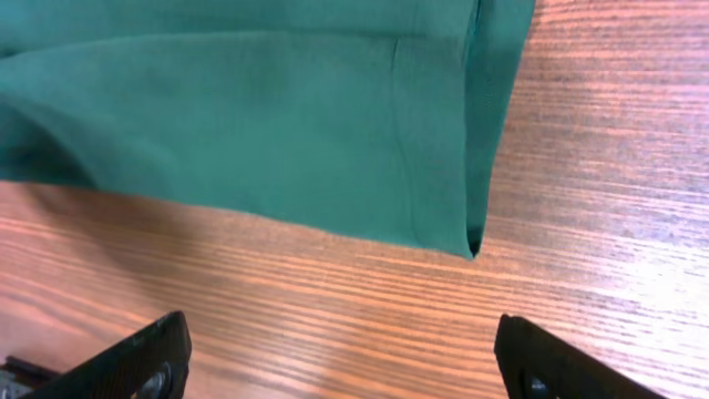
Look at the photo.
Input: What distance lies between the green cloth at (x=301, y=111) and the tips of the gripper (m)? Round it. Leave out the unit.
Output: 0.12
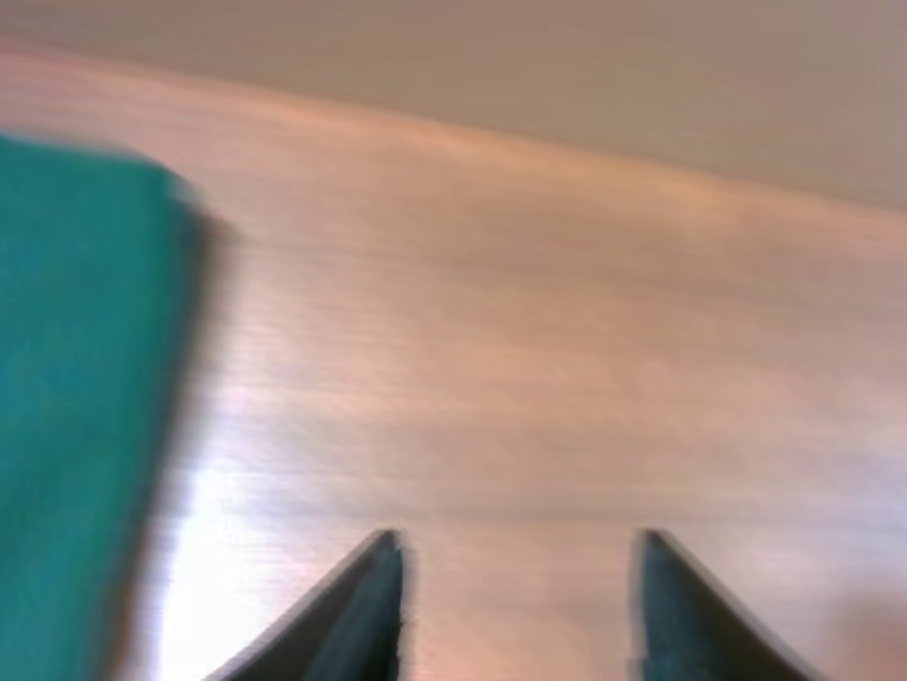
Input: What distance lies between the green fabric at (x=57, y=244) and the tips of the gripper (m)? Round it. Leave out the unit.
Output: 0.27
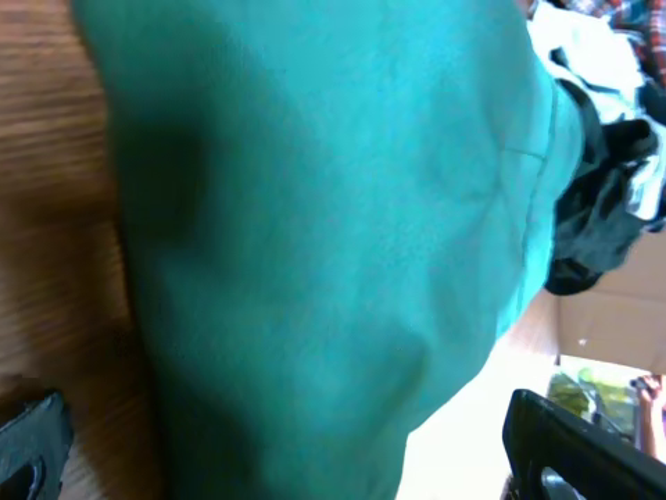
Input: What distance lies between the green fabric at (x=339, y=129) and the tips of the gripper (m)? Round it. Leave out the unit.
Output: 0.06
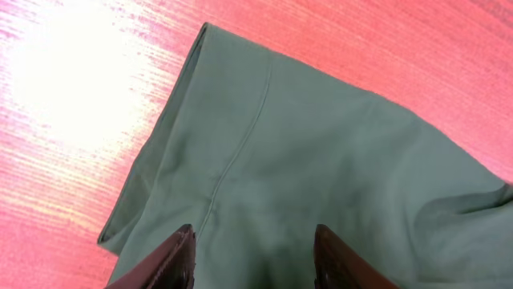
Input: What distance lies between the dark green garment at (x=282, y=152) and the tips of the gripper (m)? Round it. Leave out the unit.
Output: 0.10
